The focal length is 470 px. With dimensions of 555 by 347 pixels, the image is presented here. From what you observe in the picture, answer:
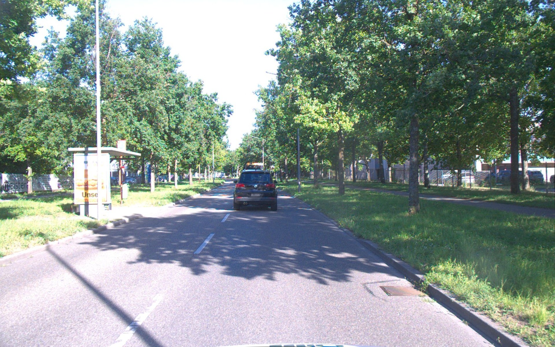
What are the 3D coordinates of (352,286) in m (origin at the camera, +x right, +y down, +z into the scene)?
(0.97, 1.53, 6.47)

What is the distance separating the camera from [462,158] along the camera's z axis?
3893cm

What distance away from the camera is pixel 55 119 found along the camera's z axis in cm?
2114

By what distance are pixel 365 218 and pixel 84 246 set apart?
25.5 feet

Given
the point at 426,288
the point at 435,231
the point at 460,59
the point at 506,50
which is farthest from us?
the point at 460,59

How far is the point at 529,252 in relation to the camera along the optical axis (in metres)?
8.26

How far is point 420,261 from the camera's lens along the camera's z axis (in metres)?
7.10

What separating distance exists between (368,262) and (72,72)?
65.9ft

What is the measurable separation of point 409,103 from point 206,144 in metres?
46.5

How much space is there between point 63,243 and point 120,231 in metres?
2.72

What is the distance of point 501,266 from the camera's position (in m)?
6.87

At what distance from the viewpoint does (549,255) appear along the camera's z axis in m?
7.92

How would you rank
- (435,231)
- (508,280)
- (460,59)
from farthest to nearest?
(460,59) > (435,231) > (508,280)

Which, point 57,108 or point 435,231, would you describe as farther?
point 57,108

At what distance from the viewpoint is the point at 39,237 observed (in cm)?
1106

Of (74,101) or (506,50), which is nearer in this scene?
(506,50)

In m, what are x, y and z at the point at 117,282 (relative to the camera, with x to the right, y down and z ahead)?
(-2.38, 1.54, 6.76)

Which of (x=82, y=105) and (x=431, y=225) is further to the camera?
(x=82, y=105)

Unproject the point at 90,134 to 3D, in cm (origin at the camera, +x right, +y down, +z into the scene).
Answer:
(-913, -165, 2219)

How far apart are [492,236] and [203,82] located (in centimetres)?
5378

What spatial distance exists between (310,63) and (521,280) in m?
12.5

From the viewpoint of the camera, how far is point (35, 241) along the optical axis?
10.5 meters

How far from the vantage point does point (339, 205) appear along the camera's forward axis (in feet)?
67.2
